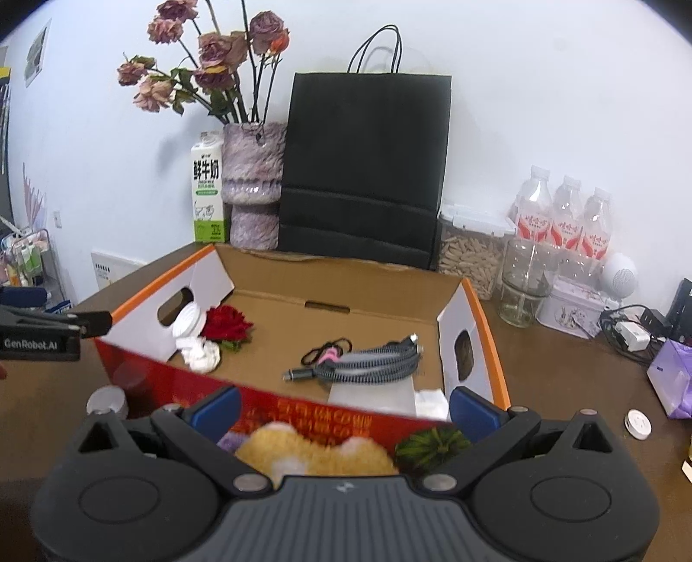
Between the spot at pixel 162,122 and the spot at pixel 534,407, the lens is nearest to the spot at pixel 534,407.
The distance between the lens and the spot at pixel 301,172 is 0.473 m.
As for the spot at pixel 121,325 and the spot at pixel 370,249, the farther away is the spot at pixel 370,249.
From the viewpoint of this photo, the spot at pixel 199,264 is 0.364 m away.
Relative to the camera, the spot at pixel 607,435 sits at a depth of 0.061 m.
